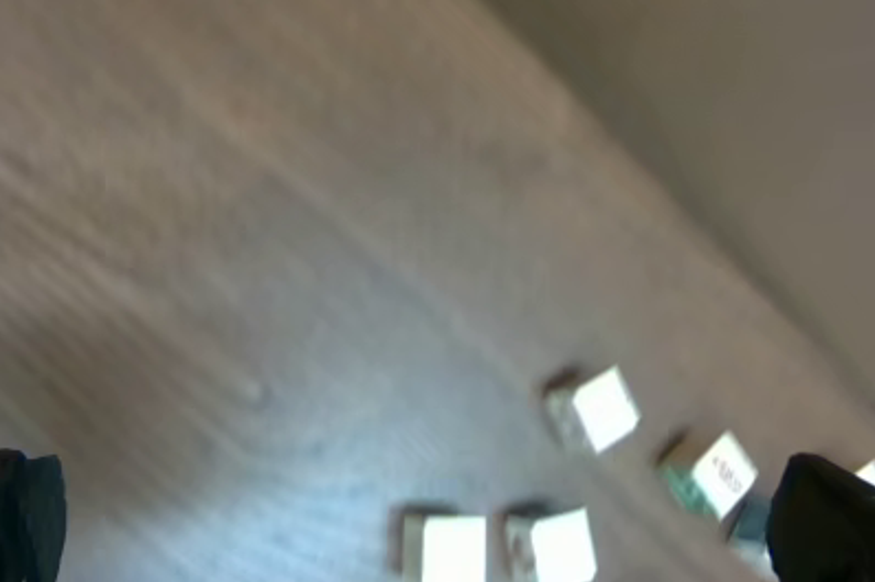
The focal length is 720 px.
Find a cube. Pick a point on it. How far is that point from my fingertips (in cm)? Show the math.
Where the fingertips would meet: at (383, 496), depth ≈ 9.5 cm
Cube: at (706, 468), depth ≈ 38.0 cm
Ahead = object depth - fingertip depth = 38.0 - 9.5 = 28.5 cm
Right of the fingertips ≈ 17.0 cm
Down from the fingertips ≈ 8.7 cm
Straight-line distance = √(ahead² + right² + down²) = √(28.5² + 17.0² + 8.7²) = 34.3 cm
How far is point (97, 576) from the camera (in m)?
0.304
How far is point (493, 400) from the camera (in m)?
0.383
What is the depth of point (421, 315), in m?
0.380
